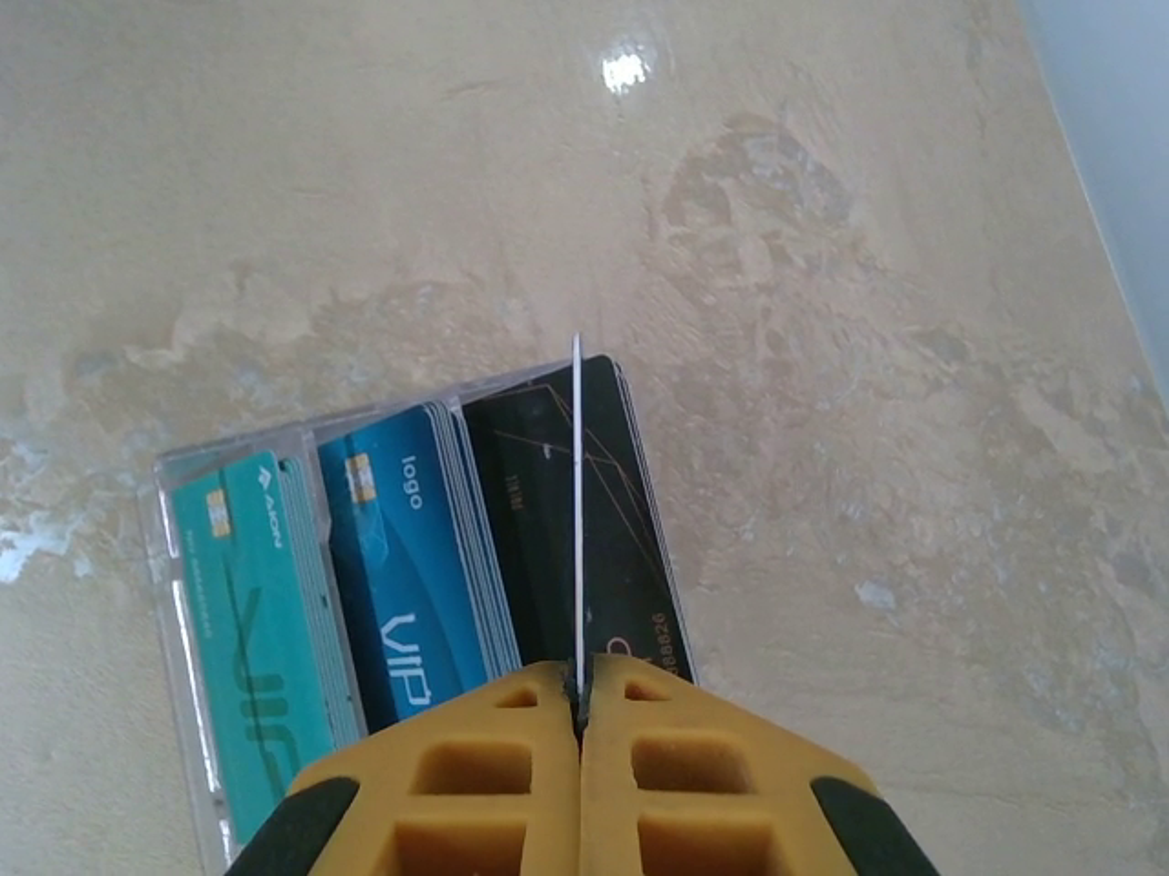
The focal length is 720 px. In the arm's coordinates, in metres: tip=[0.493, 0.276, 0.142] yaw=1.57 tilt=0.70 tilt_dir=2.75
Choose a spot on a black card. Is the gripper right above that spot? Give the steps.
Black card: pixel (521, 427)
Where the gripper would land: (497, 641)
Error right in the picture: about 0.005 m
Error up in the picture: about 0.047 m
Picture right, in the arm's axes = (cos(yaw), sin(yaw)) = (cos(1.57), sin(1.57)) = (0.001, 1.000)
Picture up, in the arm's axes = (-sin(yaw), cos(yaw)) = (-1.000, 0.001)
Move = error right * picture right + error up * picture up = 0.005 * (0.001, 1.000) + 0.047 * (-1.000, 0.001) = (-0.047, 0.005) m
New position = tip + move = (0.493, 0.276) + (-0.047, 0.005) = (0.446, 0.281) m
Distance to move = sqrt((-0.047)^2 + 0.005^2) = 0.047 m
Lined up (within 0.02 m)? 0.047 >= 0.02, so no
